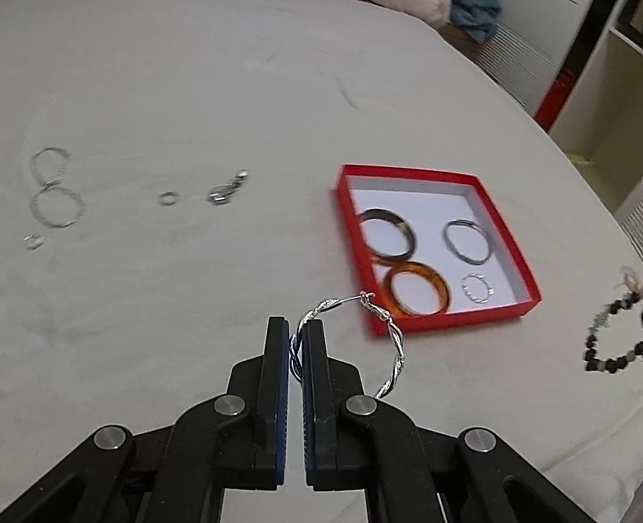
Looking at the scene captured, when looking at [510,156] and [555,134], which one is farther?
[555,134]

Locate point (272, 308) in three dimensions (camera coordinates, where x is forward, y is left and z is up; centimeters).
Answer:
(34.8, 4.5, -4.3)

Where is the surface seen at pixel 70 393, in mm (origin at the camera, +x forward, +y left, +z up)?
(247, 198, -111)

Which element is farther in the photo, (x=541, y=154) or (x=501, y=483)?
(x=541, y=154)

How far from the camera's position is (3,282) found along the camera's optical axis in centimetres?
27.6

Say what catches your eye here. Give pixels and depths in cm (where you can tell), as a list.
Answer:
- bracelet (619,336)
- white sheet (99,87): 49.3 cm
- twisted silver hoop earring (397,341)
- red tray (453,212): 48.7 cm

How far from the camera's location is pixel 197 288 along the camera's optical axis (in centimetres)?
33.9

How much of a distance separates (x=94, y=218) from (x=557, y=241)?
647 millimetres

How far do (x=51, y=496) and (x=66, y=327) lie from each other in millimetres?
281

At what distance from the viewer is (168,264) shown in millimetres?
346

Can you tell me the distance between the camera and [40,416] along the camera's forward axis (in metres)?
0.226

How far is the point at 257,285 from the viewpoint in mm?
359

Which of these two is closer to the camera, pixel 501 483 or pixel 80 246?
pixel 501 483

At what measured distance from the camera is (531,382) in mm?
362

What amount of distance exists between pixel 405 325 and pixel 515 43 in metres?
1.680

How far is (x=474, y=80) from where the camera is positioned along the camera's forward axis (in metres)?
0.893

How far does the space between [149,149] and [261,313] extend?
26.3 cm

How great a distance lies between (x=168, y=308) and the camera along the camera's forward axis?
319 mm
